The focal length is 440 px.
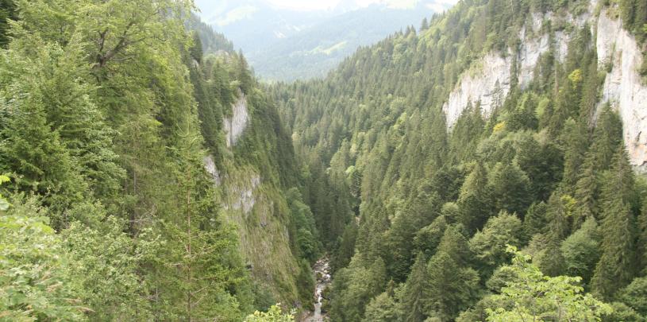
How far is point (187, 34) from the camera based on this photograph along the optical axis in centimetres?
2369

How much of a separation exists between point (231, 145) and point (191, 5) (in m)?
43.0

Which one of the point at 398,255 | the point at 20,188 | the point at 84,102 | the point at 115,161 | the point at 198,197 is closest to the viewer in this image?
the point at 20,188

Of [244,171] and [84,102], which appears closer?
[84,102]

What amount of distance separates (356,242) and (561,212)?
104 feet

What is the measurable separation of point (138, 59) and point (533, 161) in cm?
5057

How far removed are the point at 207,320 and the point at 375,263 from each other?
40.2m

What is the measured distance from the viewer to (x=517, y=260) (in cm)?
1812

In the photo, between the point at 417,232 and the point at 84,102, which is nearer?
the point at 84,102

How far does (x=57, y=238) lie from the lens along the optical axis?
9.16m

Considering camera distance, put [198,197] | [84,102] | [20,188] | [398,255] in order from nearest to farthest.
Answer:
[20,188] < [84,102] < [198,197] < [398,255]

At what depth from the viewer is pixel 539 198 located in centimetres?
5528

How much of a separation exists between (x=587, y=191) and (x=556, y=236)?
6.68 m

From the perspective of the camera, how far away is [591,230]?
136 ft

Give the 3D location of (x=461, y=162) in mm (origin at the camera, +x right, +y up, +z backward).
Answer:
(22771, -262, -71938)

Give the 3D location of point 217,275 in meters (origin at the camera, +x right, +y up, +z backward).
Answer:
(-4.11, -4.45, -16.98)

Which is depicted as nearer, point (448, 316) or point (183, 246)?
point (183, 246)

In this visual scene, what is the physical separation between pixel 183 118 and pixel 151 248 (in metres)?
17.1

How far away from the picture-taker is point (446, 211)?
190ft

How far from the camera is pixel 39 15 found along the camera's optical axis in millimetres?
18078

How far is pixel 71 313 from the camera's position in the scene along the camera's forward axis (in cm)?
771

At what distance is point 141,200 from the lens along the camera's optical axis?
63.5ft

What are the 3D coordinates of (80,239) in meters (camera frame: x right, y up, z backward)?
(-5.58, -1.81, -10.03)
